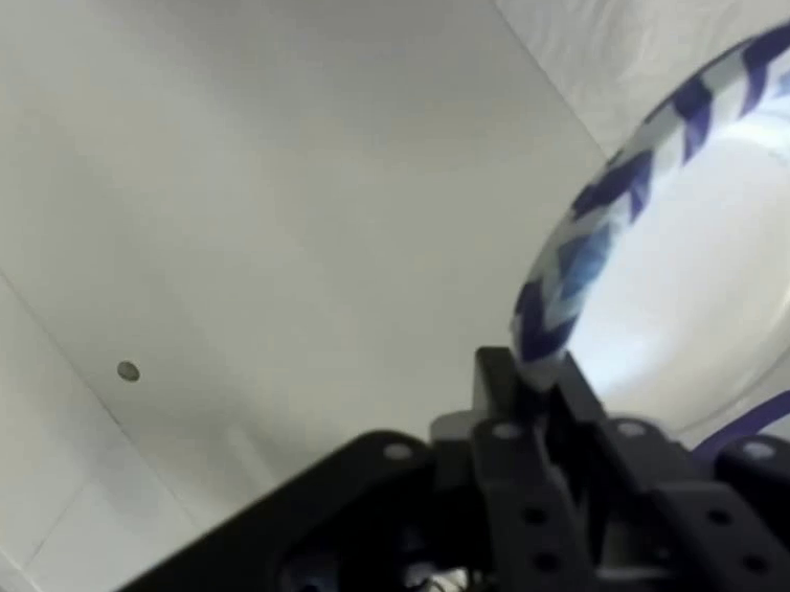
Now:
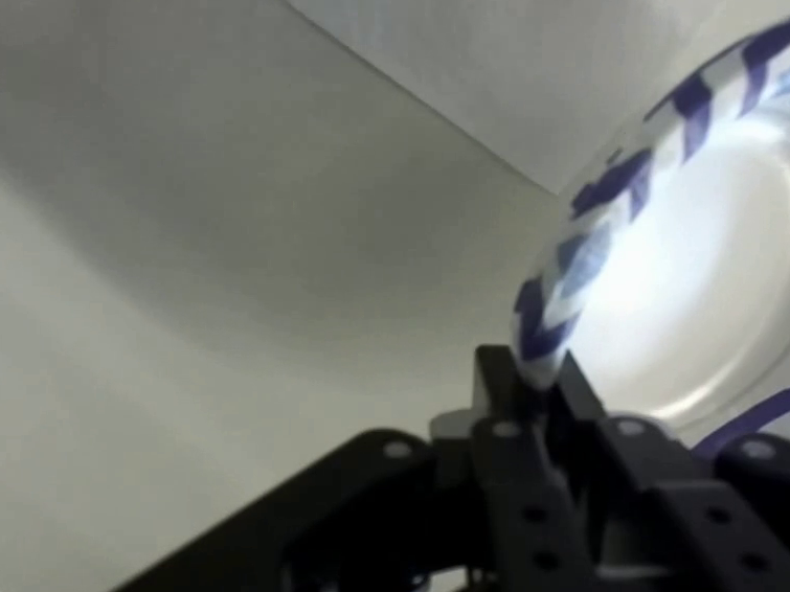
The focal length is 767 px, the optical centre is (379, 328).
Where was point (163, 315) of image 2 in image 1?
[320, 200]
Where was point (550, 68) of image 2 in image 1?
hidden
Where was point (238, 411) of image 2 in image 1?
[349, 289]
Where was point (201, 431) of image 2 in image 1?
[317, 294]
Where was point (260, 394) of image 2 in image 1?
[369, 282]
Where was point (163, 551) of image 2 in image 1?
[257, 373]
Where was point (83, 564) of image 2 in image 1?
[196, 361]
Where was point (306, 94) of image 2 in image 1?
[483, 72]
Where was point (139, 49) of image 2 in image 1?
[373, 2]
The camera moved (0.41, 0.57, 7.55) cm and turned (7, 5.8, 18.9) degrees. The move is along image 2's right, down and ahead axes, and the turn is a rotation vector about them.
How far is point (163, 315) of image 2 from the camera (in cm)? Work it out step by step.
In image 1: (320, 200)
Lens distortion: small
Without the rotation = (320, 200) rotated by (-7, -5.8, -18.9) degrees = (220, 331)
Parallax in x = 220 - 163 = 57 px
Pixels from centre = 220 - 379 = -159 px
Depth = (focal length × move right - pixels from centre × move ahead) / parallax = (767 × 0.41 - (-159) × 7.55) / 57 = (314.47 - (-1200.45)) / 57 = 1514.92 / 57 = 26.6 cm
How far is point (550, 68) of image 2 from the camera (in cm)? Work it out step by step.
In image 1: hidden, so can't triangulate
Depth by eye ≈ 22.7 cm
